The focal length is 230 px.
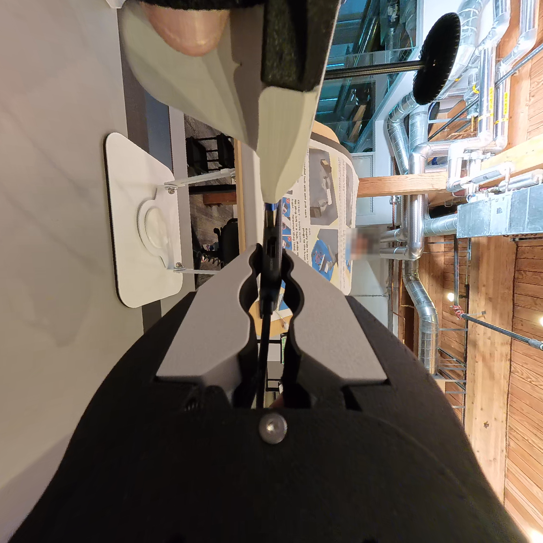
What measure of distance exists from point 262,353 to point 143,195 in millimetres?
328

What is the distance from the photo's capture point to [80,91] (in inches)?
9.54

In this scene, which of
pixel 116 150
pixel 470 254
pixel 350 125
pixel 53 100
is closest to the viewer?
pixel 53 100

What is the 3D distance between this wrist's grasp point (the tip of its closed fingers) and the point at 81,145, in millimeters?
251

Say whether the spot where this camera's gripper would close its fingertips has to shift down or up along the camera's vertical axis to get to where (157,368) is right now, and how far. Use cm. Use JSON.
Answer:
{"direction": "down", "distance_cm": 4.3}

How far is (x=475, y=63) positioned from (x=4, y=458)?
12.347 feet

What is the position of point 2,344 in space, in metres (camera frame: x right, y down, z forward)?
(-0.202, 0.054, 0.171)

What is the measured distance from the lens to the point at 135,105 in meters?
0.332

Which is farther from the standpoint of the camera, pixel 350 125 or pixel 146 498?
pixel 350 125

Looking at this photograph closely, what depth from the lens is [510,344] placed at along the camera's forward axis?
8.408ft

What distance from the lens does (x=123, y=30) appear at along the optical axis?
0.205 ft

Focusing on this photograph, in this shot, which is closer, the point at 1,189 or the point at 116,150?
the point at 1,189

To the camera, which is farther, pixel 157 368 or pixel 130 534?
pixel 157 368

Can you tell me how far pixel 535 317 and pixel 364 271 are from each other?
92.99 inches

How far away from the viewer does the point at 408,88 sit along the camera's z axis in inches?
115.80

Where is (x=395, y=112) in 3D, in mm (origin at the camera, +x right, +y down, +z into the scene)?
(1638, -2098, 3015)

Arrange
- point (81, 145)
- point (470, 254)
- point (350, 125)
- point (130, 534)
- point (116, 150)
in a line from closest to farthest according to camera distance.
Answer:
point (130, 534) → point (81, 145) → point (116, 150) → point (470, 254) → point (350, 125)

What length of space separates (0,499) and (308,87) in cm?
31.7

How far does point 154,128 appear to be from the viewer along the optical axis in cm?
37.7

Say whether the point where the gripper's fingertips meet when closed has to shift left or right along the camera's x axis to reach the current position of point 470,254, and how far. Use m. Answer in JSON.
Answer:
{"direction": "right", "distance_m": 2.431}

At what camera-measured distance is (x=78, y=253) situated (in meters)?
0.234

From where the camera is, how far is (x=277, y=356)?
3.458m

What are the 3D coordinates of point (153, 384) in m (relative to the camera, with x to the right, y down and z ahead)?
(-0.032, 0.031, 0.062)

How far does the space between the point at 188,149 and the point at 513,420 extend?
4575mm

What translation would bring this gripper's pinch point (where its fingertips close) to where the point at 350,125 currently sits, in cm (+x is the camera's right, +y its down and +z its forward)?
(157.6, -290.3, 440.7)

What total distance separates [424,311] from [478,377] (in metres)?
0.873

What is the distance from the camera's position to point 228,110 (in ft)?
0.237
